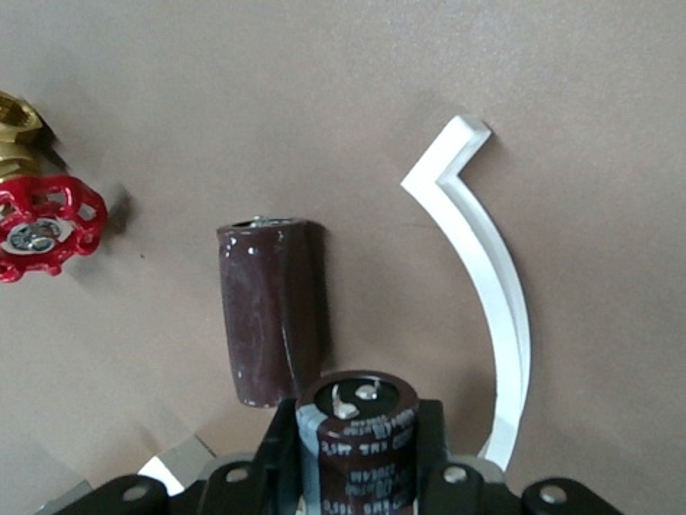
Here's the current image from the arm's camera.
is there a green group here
No
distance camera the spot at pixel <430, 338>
About 193mm
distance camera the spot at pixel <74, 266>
About 256mm
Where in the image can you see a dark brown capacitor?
<358, 472>
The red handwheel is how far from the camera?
About 204mm
